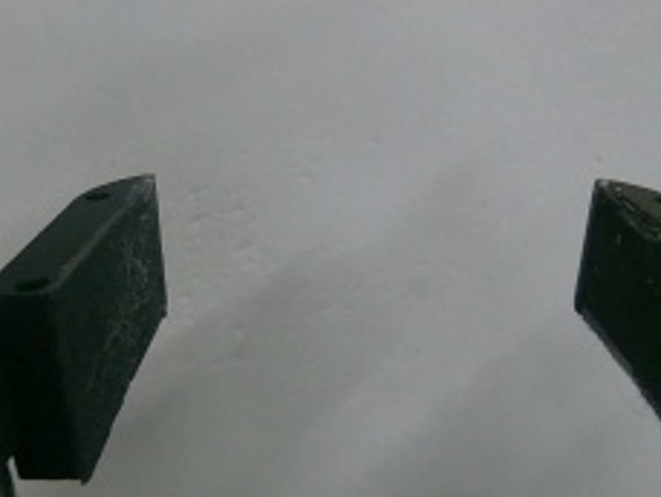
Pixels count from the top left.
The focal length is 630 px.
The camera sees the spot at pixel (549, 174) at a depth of 152 mm.
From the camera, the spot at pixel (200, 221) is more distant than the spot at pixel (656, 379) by 50 mm.
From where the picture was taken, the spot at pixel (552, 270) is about 142 mm away.
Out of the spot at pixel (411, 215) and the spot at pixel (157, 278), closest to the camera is the spot at pixel (157, 278).
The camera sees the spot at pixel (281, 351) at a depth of 129 mm.
